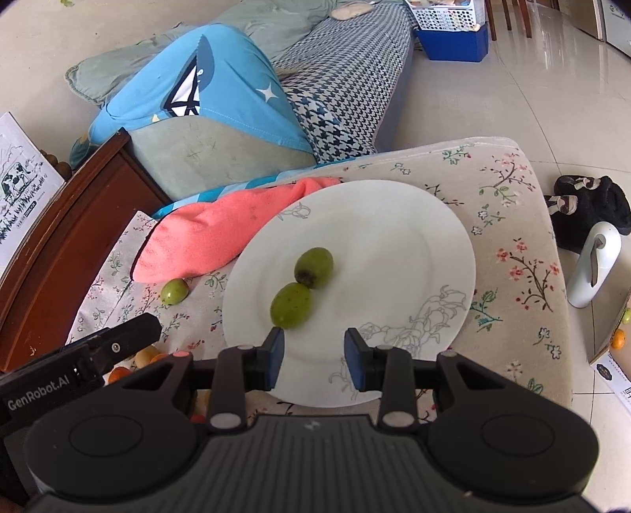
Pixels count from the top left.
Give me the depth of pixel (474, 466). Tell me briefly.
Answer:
The range from the camera to pixel (474, 466) is 0.039 meters.
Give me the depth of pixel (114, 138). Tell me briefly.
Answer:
The range from the camera to pixel (114, 138) is 0.397 meters.
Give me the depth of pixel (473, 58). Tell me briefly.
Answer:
The range from the camera to pixel (473, 58) is 1.067 meters.
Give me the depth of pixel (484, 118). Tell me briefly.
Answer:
The range from the camera to pixel (484, 118) is 0.778 meters.
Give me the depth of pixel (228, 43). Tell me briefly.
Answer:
The range from the camera to pixel (228, 43) is 0.264 meters.
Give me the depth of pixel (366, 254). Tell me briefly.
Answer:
The range from the camera to pixel (366, 254) is 0.234 meters.
